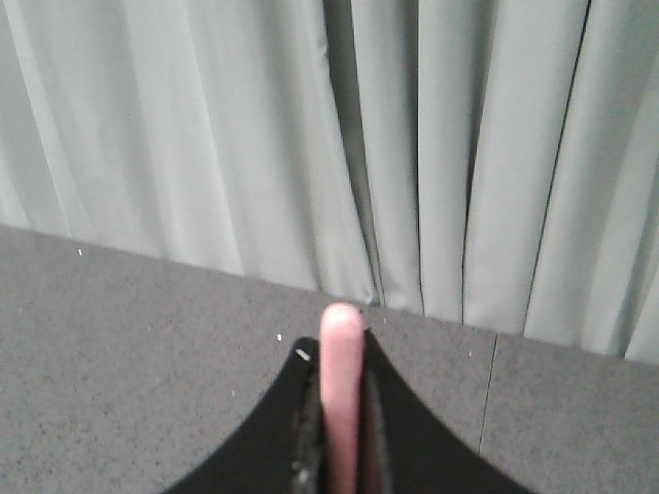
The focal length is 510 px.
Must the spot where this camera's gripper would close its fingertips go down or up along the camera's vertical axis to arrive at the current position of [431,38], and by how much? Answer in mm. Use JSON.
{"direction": "up", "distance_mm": 220}

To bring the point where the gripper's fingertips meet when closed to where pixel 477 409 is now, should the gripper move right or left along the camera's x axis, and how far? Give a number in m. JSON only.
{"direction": "right", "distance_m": 0.148}

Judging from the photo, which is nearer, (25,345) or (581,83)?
(581,83)

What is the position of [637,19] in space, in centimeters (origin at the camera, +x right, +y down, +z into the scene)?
(26.5, -18.4, 43.3)

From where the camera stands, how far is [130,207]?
753mm

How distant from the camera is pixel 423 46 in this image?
496mm

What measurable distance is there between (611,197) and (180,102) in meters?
0.51

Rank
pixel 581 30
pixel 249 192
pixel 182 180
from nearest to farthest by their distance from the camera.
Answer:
pixel 581 30
pixel 249 192
pixel 182 180

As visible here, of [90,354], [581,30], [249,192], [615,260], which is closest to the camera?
[581,30]

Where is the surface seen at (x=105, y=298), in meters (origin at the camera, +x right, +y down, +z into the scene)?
(-0.299, 0.087, 0.692)

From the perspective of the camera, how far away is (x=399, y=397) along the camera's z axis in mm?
84

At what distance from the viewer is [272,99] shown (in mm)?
587

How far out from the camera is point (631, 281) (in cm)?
54.6

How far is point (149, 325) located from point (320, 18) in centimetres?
41.5

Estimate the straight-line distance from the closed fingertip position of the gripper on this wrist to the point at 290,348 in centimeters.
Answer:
49.1

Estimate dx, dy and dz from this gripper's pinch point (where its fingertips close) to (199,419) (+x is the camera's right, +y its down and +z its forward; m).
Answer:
(-0.129, 0.151, 0.389)

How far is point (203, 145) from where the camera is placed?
2.201 ft

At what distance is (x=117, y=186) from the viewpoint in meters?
0.74

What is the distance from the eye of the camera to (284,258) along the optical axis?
0.70m

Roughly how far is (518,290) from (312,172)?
0.28 m

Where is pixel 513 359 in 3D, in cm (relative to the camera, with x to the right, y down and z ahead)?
(20.9, 13.9, 57.1)

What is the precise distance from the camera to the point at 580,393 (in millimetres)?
526

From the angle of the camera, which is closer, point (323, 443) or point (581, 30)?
point (323, 443)

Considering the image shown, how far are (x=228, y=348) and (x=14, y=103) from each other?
19.30 inches

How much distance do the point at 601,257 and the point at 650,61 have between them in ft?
0.66

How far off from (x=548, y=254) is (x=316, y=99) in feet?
0.99

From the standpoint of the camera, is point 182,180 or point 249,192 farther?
point 182,180
